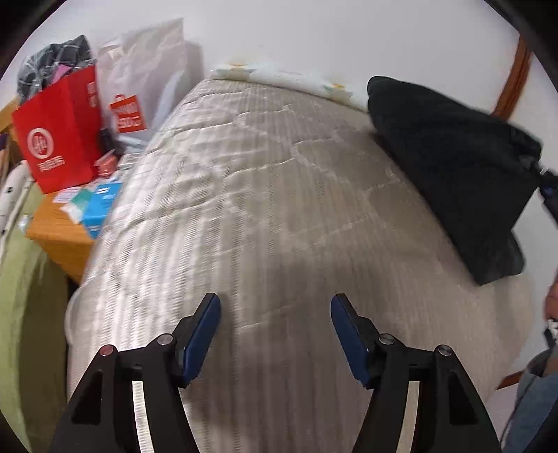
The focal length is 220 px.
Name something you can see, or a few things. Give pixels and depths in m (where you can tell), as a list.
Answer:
- low wooden nightstand (59, 230)
- striped quilted mattress (265, 195): 0.195 m
- red paper shopping bag (59, 132)
- white plastic bag (146, 80): 0.280 m

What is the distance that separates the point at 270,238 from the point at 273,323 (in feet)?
0.220

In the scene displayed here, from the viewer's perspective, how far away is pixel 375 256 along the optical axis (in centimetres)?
18.1

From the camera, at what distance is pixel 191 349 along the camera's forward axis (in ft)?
0.231

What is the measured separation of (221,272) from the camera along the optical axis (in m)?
0.144

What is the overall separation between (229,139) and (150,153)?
3.83 inches

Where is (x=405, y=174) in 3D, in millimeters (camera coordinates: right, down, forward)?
(212, -107, 294)

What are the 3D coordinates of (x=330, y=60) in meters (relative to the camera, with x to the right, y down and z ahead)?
(0.130, -0.434, 0.370)

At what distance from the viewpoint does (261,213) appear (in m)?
0.182

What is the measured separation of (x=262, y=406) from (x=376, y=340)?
7.9 centimetres

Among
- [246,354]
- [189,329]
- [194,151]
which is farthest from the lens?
[194,151]

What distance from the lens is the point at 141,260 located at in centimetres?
13.3

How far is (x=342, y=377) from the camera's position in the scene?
0.385ft

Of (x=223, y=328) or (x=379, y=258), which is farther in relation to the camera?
(x=379, y=258)

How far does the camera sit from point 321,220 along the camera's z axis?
0.631 feet

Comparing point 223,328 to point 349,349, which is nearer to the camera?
point 349,349

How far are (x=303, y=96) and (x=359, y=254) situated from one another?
401 millimetres

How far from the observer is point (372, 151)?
1.016ft
